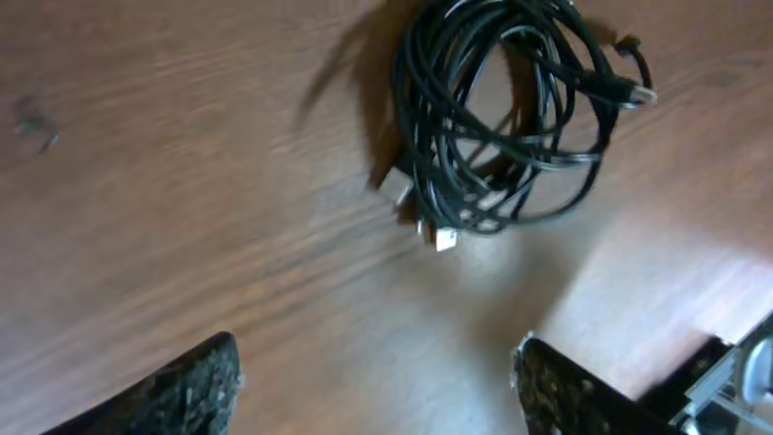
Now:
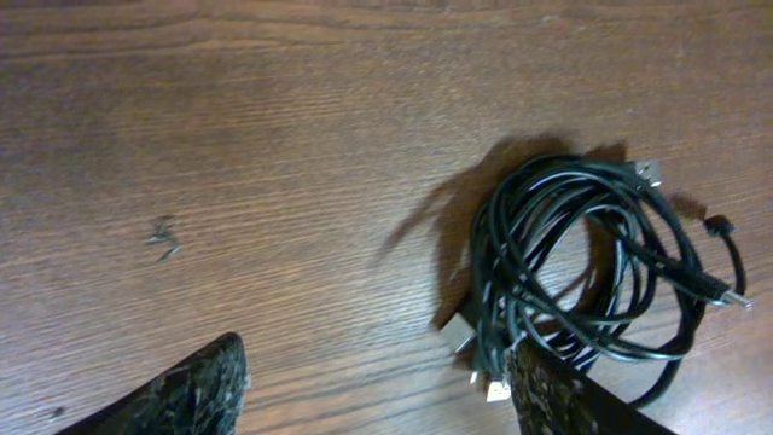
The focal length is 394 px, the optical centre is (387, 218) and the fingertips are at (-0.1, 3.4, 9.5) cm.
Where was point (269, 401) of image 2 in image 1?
[219, 289]
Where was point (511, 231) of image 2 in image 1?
[431, 65]
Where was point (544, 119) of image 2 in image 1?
out of view
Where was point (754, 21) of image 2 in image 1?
out of view
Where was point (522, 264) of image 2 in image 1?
[447, 96]
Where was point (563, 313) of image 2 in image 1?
[497, 137]
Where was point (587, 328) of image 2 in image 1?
[522, 147]
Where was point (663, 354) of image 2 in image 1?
[588, 156]
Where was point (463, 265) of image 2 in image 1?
[389, 119]
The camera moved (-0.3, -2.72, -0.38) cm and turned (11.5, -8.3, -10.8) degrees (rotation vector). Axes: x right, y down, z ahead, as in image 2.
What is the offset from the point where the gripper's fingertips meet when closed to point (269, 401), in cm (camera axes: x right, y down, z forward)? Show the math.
In image 1: (219, 289)
Lens distortion: small
With the camera's turn undone = (219, 289) rotated by (-11.5, 8.3, 10.8) degrees = (259, 340)
Disparity in y = 340 − 401 = -61 px
Pixels from centre = 340 − 218 = 122 px
Depth = (focal length × move down − pixels from centre × move ahead) ÷ disparity = (394 × (-2.72) − 122 × (-0.38)) ÷ (-61) = (-1071.68 − (-46.36)) ÷ (-61) = -1025.32 ÷ (-61) = 16.8 cm
Right of the camera = (x − centre x) × depth ÷ focal length = (269 − 387) × 16.8 ÷ 394 = -5.0 cm
Down from the camera = (y − centre y) × depth ÷ focal length = (401 − 218) × 16.8 ÷ 394 = 7.8 cm
From the fingertips = (right, down, depth) − fingertips = (-5.0, 7.8, 16.8) − (-0.1, 3.4, 9.5) = (-4.9, 4.4, 7.3) cm
Would closing now pinch that exact spot? no
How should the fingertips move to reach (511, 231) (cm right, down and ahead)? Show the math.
In image 1: (431, 65)
Lens distortion: small
With the camera's turn undone = (431, 65) rotated by (-11.5, 8.3, 10.8) degrees = (506, 163)
Disparity in y = 163 − 231 = -68 px
Pixels from centre = 163 − 218 = -55 px
Depth = (focal length × move down − pixels from centre × move ahead) ÷ disparity = (394 × (-2.72) − (-55) × (-0.38)) ÷ (-68) = (-1071.68 − 20.9) ÷ (-68) = -1092.58 ÷ (-68) = 16.1 cm
Right of the camera = (x − centre x) × depth ÷ focal length = (511 − 387) × 16.1 ÷ 394 = 5.1 cm
Down from the camera = (y − centre y) × depth ÷ focal length = (231 − 218) × 16.1 ÷ 394 = 0.5 cm
From the fingertips = (right, down, depth) − fingertips = (5.1, 0.5, 16.1) − (-0.1, 3.4, 9.5) = (5.2, -2.9, 6.6) cm
Would closing now pinch that exact spot? no
